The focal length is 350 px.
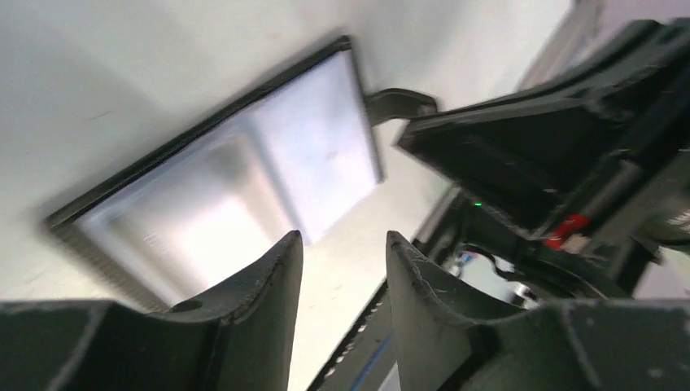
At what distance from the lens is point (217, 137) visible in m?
0.15

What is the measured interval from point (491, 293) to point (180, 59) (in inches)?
23.30

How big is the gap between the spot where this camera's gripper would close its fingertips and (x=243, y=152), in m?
0.06

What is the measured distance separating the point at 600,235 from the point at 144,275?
20.1 centimetres

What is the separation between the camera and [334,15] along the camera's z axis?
0.17 metres

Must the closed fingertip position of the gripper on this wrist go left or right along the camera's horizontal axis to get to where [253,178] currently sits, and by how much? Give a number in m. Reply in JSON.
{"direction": "left", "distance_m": 0.045}

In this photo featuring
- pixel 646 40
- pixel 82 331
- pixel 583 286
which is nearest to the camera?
pixel 82 331

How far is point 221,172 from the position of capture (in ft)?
0.53

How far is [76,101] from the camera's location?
116 mm

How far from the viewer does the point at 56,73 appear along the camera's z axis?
0.11m

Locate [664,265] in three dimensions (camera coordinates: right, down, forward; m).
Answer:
(0.249, 0.054, 0.272)

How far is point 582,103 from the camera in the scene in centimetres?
14.1

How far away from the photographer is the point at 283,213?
194mm

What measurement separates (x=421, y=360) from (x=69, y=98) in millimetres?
134

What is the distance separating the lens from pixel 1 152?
10.9 centimetres

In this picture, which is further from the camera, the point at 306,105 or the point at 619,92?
the point at 306,105

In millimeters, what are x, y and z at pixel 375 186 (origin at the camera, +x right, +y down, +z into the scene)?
(20, -7, 246)

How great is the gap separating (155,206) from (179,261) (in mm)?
33

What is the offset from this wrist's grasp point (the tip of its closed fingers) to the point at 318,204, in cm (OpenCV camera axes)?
(-1.5, -1.3, 6.0)

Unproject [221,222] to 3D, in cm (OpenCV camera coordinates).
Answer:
(-6.2, 1.3, 17.3)

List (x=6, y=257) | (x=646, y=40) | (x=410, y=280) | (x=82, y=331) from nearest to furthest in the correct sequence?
(x=82, y=331) → (x=410, y=280) → (x=6, y=257) → (x=646, y=40)

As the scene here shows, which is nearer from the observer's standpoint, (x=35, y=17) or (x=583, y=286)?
(x=35, y=17)

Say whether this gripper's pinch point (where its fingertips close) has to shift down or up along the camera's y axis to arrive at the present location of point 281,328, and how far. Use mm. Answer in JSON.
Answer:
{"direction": "down", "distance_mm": 19}

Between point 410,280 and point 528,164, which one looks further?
point 528,164

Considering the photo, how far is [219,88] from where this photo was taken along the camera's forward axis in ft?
0.48

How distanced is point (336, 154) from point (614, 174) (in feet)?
0.43

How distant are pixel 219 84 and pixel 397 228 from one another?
0.20 m
